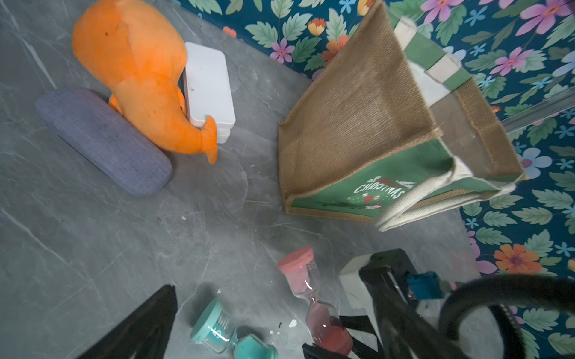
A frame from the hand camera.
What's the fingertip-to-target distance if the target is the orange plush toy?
about 11.8 inches
